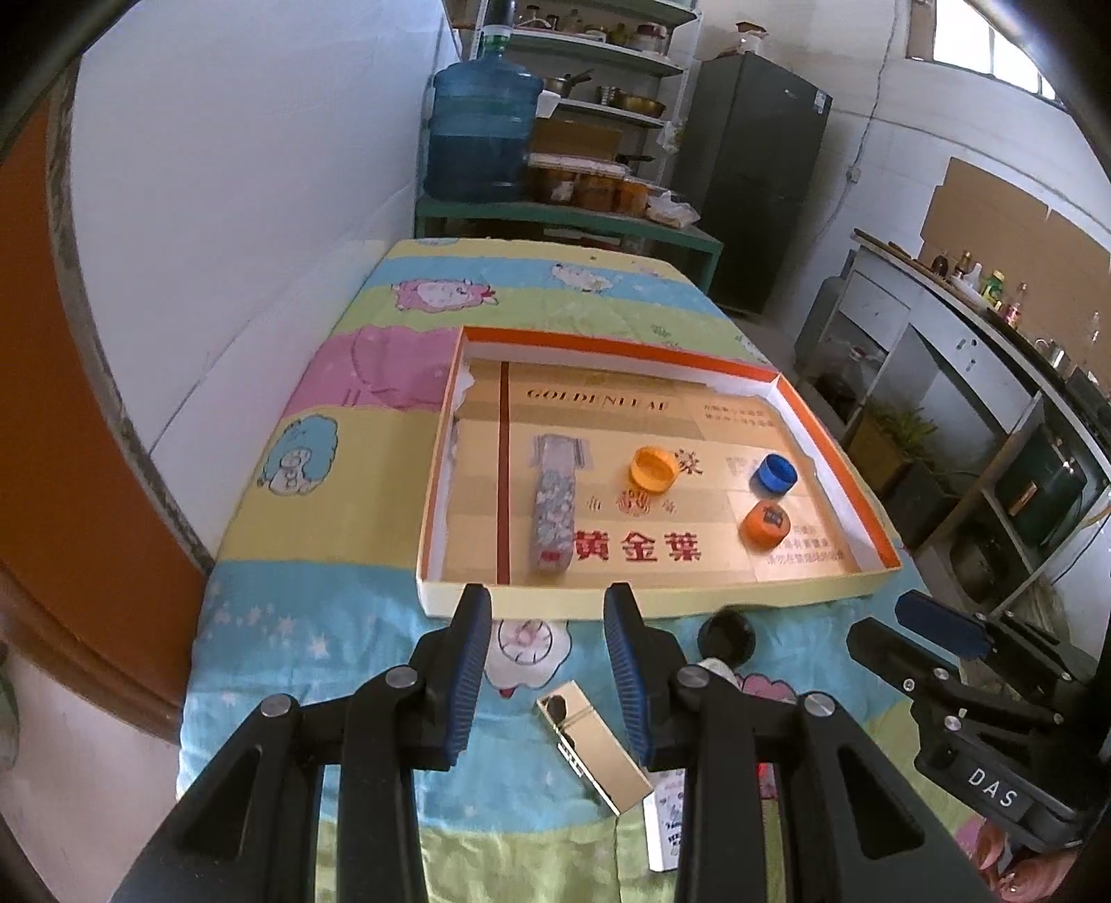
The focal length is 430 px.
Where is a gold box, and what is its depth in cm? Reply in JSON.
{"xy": [591, 749], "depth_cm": 14.2}
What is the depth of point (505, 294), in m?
0.452
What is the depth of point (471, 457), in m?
0.255
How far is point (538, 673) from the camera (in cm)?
17.6
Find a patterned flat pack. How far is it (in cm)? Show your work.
Location: (553, 503)
Edges: (533, 504), (575, 506)
Size in the image = √((575 - 533)² + (506 - 504)²) = 42 px
True size ≈ 2.1 cm
Depth = focal length · true size / size in the image = 430 · 2.1 / 42 = 21.5 cm
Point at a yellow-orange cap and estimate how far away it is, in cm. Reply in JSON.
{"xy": [653, 469], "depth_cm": 26.5}
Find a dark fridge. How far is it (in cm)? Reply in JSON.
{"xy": [756, 174], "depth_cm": 147.1}
